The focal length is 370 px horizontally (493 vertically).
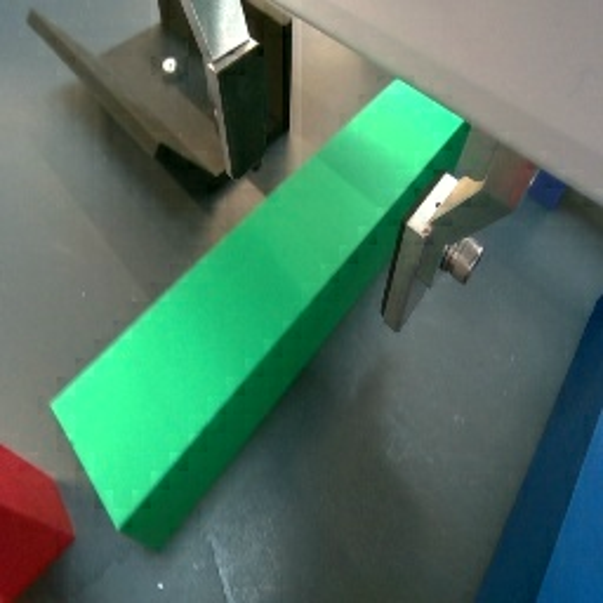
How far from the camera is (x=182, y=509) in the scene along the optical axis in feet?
0.401

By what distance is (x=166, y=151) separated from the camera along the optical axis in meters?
0.163

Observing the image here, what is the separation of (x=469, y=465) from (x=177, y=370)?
0.111 metres

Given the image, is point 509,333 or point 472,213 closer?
point 472,213

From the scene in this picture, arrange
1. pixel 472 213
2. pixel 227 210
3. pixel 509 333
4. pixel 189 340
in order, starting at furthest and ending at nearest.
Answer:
pixel 227 210 > pixel 509 333 > pixel 189 340 > pixel 472 213

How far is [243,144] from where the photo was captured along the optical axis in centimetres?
15.3

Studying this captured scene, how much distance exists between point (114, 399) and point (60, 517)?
0.138 ft

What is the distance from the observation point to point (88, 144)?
0.684 feet

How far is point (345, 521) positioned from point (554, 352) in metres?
0.111

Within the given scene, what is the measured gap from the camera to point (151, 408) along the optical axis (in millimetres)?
107

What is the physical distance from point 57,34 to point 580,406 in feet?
0.872

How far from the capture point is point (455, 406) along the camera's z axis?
150mm

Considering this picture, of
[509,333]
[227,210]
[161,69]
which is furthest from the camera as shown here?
[161,69]

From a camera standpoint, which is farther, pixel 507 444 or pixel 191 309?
pixel 507 444

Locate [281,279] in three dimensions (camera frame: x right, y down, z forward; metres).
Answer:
(-0.005, -0.006, 0.128)

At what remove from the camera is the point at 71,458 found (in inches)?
5.34

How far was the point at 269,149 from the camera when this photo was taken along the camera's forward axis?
0.212 meters

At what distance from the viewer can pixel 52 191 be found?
0.192m

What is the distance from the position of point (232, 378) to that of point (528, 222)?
0.569 feet

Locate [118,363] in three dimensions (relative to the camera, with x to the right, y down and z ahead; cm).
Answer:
(-5.4, 1.5, 11.3)

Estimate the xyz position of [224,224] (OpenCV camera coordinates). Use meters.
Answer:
(-0.035, -0.029, 0.186)

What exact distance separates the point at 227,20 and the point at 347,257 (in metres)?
0.076

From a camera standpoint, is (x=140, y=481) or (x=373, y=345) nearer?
(x=140, y=481)
